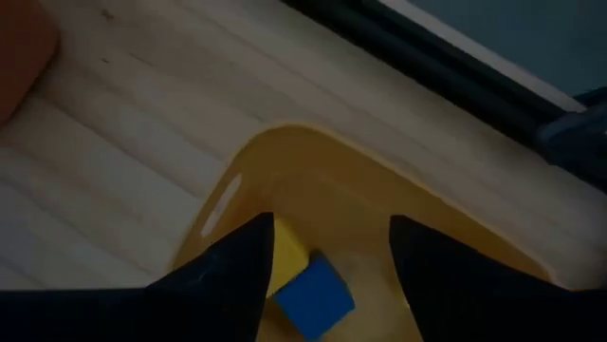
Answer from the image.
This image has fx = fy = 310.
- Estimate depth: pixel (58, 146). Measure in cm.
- About 19.2 centimeters
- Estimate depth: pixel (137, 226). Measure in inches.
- About 7.4 inches
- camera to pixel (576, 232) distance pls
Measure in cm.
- About 18.6 centimeters
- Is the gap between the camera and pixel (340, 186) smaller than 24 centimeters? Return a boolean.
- True
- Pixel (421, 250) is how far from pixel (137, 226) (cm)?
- About 17.2 centimeters
